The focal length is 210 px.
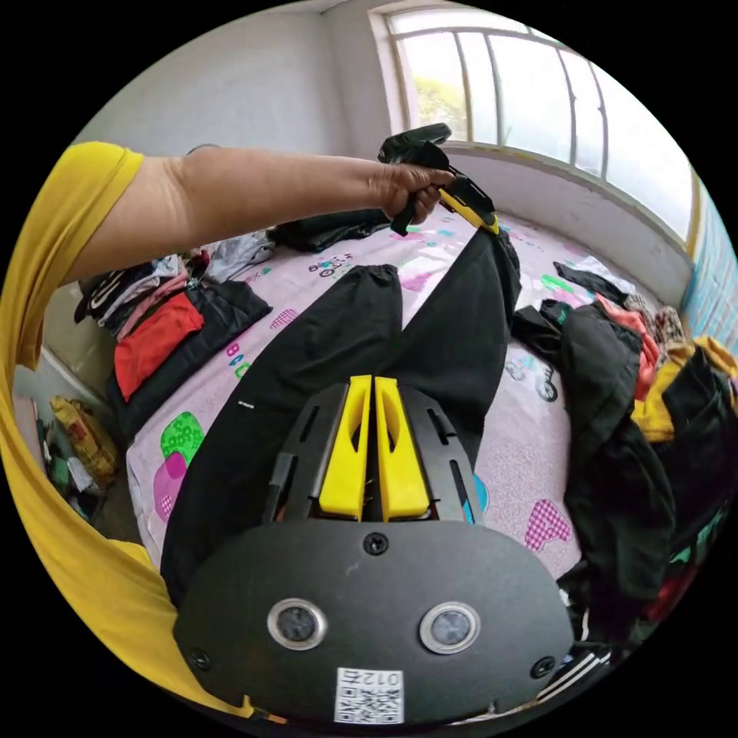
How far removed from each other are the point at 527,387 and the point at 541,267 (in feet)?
2.141

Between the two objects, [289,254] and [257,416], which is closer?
[257,416]

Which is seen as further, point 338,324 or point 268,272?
point 268,272

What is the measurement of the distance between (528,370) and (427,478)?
0.444 metres

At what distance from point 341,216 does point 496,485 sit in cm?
104.1

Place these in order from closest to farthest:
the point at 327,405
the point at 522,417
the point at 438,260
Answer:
the point at 327,405
the point at 522,417
the point at 438,260

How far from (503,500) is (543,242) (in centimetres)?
129.0

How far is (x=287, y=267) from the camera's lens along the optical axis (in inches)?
29.66

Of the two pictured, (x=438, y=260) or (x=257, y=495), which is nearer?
(x=257, y=495)

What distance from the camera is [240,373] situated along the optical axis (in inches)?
17.14

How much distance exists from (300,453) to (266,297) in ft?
2.310

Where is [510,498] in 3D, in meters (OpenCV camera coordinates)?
(0.216, 0.188, 0.256)

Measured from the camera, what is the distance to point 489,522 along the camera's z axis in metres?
0.242

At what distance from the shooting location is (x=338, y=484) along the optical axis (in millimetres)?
64

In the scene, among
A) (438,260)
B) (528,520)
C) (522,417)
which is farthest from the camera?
(438,260)

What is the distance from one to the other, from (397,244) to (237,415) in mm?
819

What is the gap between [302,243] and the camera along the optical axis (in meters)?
0.802

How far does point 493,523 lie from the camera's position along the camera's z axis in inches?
9.44

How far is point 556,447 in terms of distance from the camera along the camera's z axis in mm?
283

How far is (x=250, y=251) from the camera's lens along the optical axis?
0.823m

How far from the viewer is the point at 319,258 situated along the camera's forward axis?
2.501ft

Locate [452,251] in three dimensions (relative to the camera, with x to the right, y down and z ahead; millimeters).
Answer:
(319, -470, 711)

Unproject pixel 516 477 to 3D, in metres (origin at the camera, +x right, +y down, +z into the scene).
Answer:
(0.233, 0.162, 0.271)
